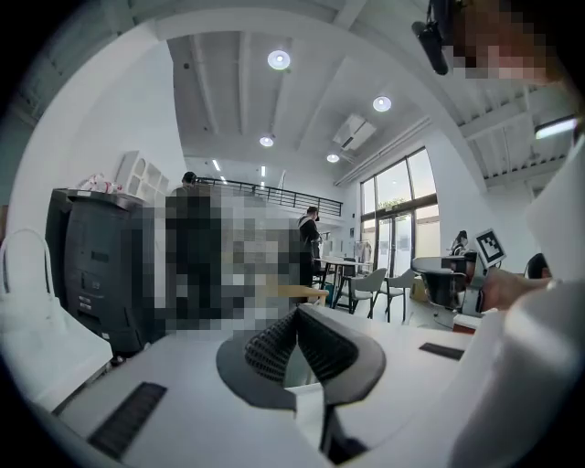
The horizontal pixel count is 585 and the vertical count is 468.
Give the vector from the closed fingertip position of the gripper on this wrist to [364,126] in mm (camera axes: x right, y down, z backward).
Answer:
(2295, -3653, -3449)

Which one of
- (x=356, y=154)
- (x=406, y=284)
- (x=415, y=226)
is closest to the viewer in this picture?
(x=406, y=284)

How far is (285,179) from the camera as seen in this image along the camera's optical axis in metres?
6.357

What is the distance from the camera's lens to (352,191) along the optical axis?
19.976 ft

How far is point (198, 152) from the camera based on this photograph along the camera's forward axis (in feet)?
16.295

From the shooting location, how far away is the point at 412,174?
347.3 cm

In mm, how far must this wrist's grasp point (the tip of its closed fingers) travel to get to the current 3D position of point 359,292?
1622

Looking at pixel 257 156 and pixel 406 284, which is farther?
pixel 257 156

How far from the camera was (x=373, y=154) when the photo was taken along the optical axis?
4.297 m

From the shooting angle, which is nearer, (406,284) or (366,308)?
(406,284)

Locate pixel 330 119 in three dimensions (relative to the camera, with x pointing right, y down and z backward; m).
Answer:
(1.350, -4.348, -4.164)

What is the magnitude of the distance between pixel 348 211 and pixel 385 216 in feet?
6.204

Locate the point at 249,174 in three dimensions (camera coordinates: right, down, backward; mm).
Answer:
(-2254, -3096, -6410)

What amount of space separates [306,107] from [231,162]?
4012mm

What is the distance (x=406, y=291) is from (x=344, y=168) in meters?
6.031

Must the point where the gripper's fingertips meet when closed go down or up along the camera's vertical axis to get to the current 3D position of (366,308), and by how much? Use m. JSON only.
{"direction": "down", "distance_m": 1.144}

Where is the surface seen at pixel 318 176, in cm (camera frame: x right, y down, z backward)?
(121.3, -293.8, -651.3)

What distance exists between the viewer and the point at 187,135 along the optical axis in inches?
167.08

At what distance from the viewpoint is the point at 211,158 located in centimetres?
533.8

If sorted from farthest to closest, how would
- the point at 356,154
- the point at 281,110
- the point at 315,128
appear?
the point at 356,154
the point at 315,128
the point at 281,110

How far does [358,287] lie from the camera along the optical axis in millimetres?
1314

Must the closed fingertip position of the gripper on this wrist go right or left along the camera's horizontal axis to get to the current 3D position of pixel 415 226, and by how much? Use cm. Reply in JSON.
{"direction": "right", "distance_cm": 365.3}

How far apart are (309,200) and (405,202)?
12.971 feet

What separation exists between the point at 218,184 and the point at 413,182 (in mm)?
7538

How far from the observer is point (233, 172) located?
626.0cm

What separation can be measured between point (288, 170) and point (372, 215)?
14.112 feet

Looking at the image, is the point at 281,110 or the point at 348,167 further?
the point at 348,167
